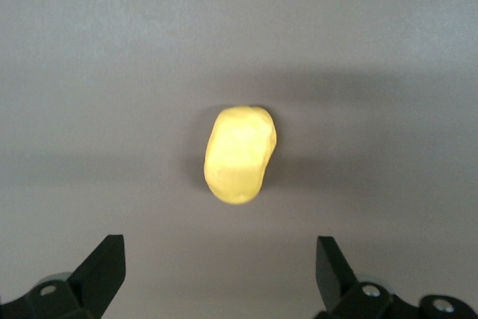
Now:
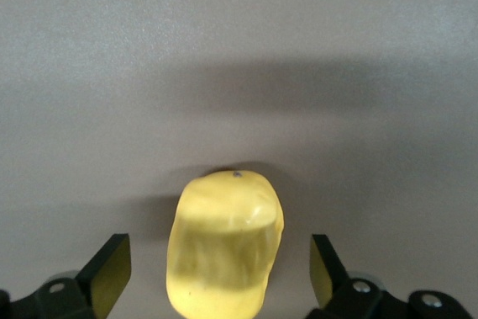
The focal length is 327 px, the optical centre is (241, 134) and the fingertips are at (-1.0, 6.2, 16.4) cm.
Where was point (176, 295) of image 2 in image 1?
[210, 172]
